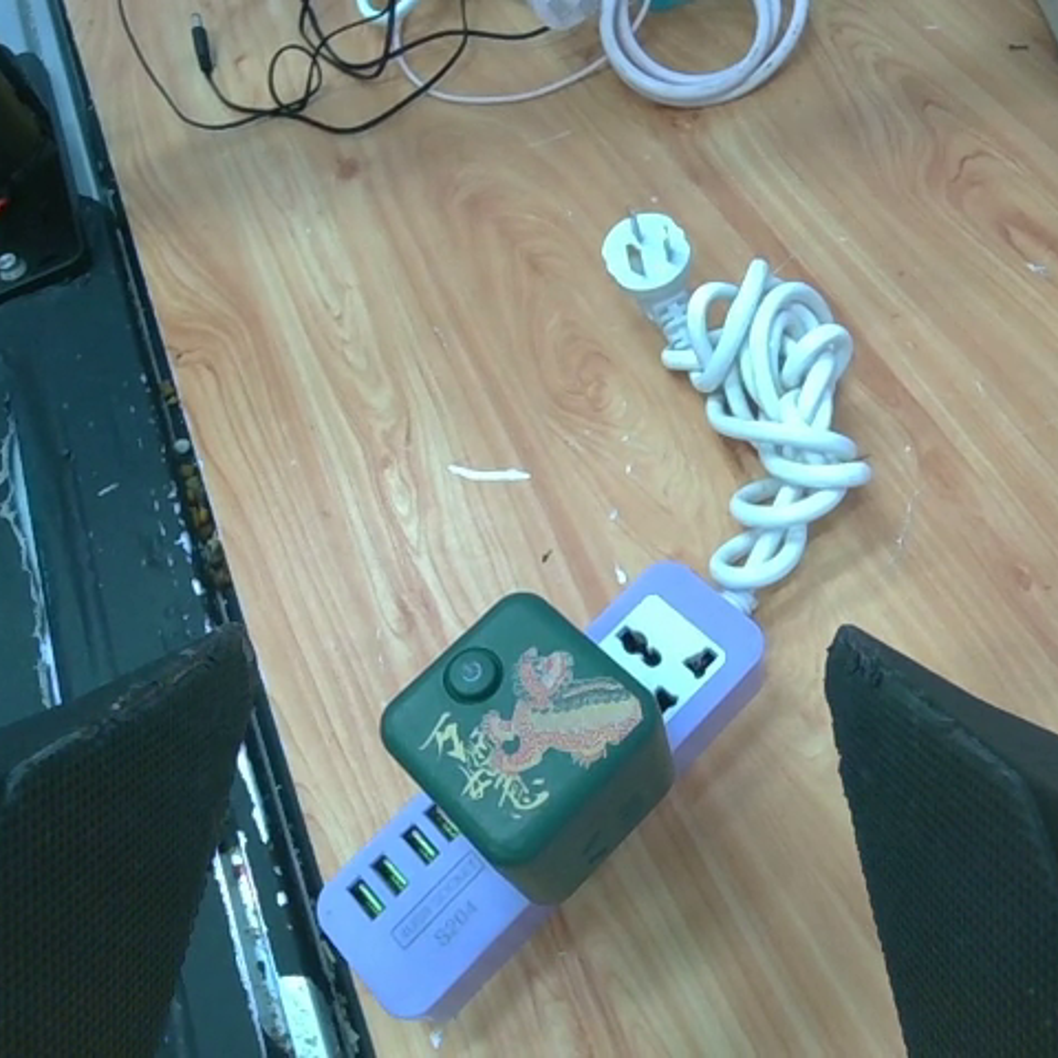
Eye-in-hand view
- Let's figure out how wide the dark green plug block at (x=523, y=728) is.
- 7.0 centimeters
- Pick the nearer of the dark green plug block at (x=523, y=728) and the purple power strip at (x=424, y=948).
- the dark green plug block
